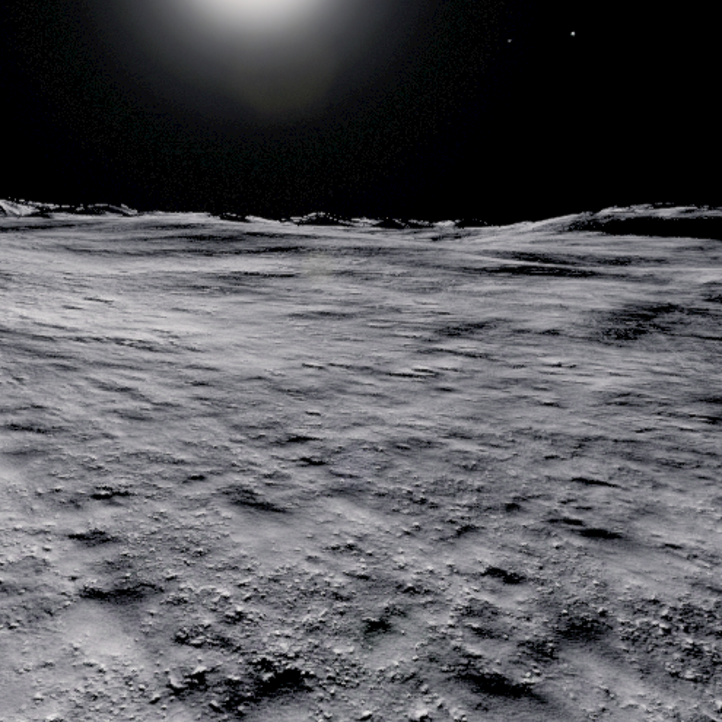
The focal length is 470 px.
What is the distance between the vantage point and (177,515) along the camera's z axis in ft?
23.4

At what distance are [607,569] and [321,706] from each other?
16.7 feet

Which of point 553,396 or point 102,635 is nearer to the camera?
point 102,635

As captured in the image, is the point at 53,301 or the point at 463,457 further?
the point at 53,301

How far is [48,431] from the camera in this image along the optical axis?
8.91m

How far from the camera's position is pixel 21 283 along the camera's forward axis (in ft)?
86.1

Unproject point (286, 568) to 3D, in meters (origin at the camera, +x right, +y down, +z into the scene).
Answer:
(-1.05, 2.87, 6.49)

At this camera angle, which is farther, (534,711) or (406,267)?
(406,267)

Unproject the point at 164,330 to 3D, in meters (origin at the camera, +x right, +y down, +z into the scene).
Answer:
(-8.17, -1.29, 18.78)

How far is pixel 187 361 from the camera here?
14.9m

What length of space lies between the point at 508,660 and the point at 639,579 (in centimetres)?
304

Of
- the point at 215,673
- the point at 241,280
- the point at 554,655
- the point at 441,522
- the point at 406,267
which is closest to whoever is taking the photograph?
the point at 215,673

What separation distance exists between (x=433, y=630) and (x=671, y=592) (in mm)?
3915

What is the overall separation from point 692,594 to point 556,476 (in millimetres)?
3264

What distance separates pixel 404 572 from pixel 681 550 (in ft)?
16.5

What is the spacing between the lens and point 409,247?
69929mm

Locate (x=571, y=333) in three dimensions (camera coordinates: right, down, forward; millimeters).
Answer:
(10732, -1479, 24738)

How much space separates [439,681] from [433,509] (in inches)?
133

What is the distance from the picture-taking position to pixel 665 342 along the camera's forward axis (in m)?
24.3

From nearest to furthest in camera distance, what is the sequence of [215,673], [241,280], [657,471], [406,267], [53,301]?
[215,673] < [657,471] < [53,301] < [241,280] < [406,267]

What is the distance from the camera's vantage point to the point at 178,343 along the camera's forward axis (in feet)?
55.5

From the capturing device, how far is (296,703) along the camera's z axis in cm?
475

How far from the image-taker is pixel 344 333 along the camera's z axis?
21813 millimetres
